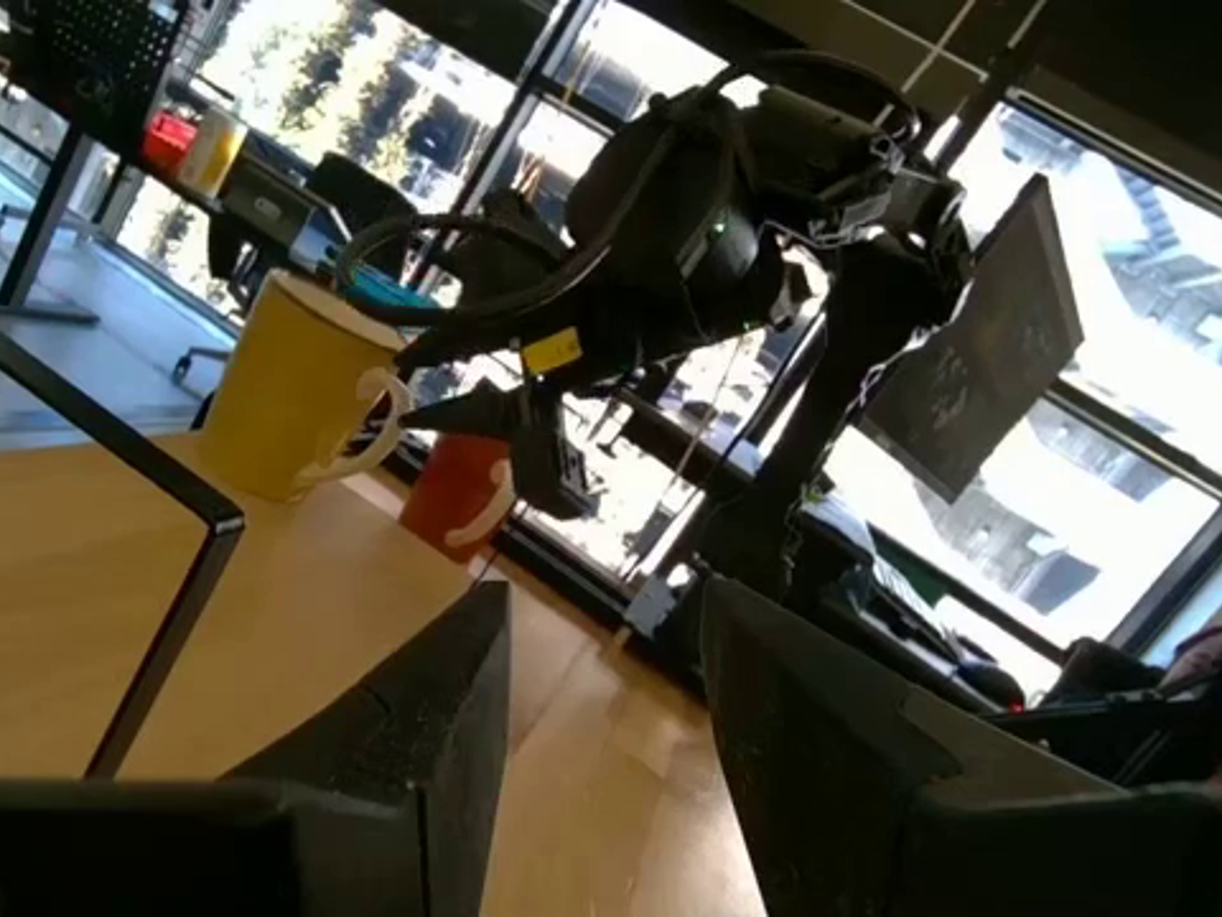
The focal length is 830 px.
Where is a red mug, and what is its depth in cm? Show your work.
Location: (459, 500)
Edges: (423, 473), (505, 514)
Size in pixels = √((505 - 423)² + (514 - 473)²) = 92 px
Actual size ≈ 7.8 cm
Distance from the camera = focal length × actual size / size in pixels = 830 × 7.8 / 92 = 70.4 cm
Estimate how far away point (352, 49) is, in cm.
329.1
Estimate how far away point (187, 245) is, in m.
3.431
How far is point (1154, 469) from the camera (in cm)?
297.1
